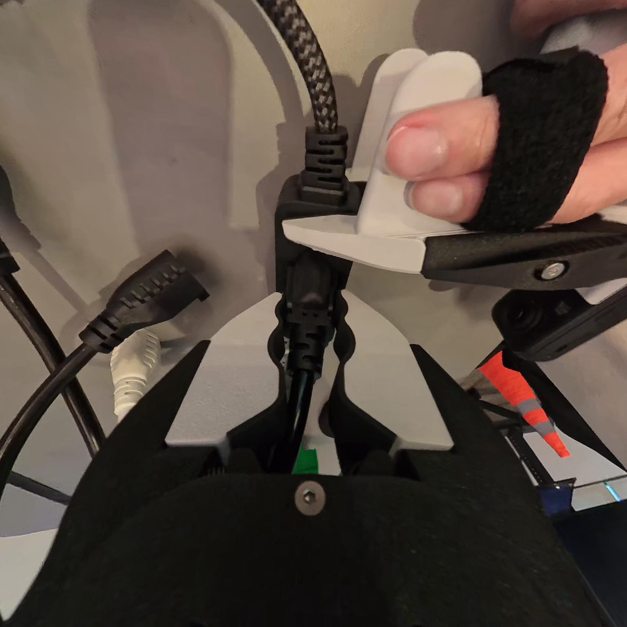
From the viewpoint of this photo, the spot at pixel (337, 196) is 10.5 cm away.
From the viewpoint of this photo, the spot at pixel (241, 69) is 10.9 cm away.
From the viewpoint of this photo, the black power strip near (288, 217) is 11.2 cm away.
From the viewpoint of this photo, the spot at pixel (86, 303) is 17.2 cm away.
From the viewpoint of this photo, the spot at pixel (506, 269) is 8.5 cm away.
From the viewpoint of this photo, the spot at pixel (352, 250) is 10.0 cm away.
